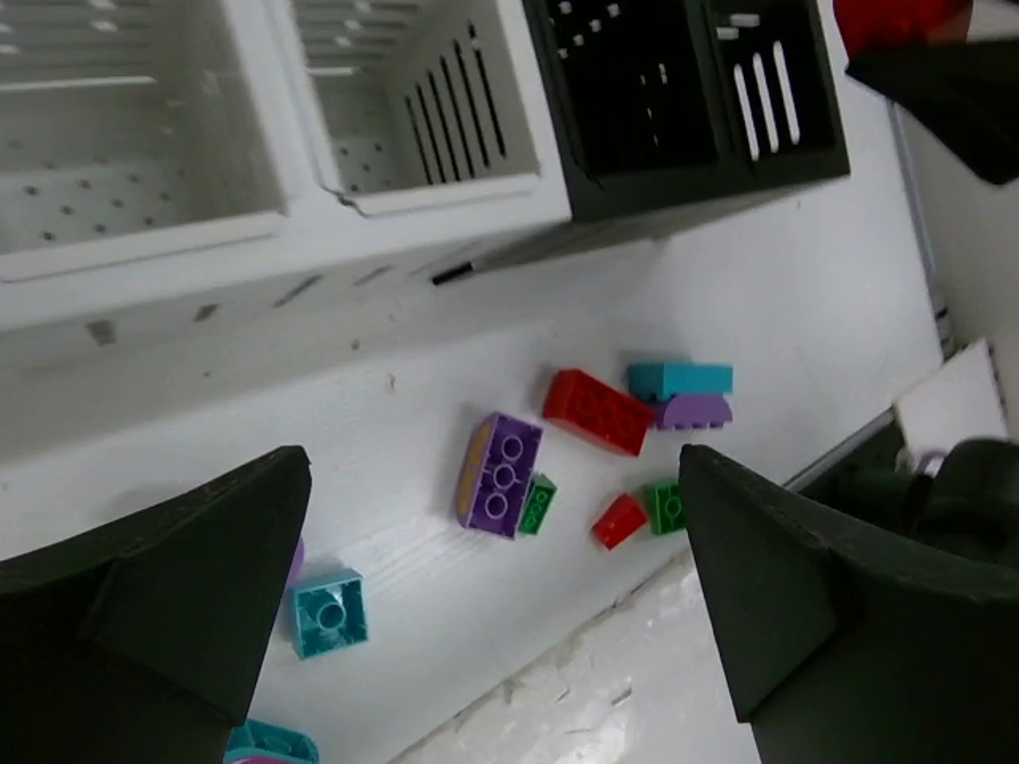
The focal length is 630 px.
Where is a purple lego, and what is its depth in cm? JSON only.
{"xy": [500, 460], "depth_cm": 33.8}
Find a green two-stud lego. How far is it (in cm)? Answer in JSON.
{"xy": [543, 489], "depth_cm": 35.7}
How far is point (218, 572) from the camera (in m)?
0.107
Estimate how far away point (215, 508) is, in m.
0.107
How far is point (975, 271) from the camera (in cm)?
65.1
